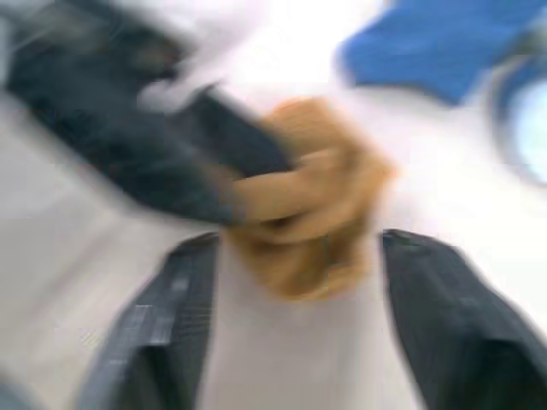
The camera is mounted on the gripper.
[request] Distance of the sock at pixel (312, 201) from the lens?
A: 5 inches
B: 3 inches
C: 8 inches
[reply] A
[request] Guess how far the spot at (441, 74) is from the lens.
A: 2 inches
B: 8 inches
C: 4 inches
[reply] B
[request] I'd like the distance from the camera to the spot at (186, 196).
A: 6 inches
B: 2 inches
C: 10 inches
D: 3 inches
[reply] D
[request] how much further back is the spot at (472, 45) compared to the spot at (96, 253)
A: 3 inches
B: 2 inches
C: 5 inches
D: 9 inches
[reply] B
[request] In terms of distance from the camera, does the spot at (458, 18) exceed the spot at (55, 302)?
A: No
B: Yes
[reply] B
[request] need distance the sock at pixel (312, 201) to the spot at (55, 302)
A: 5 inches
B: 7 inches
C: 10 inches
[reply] A
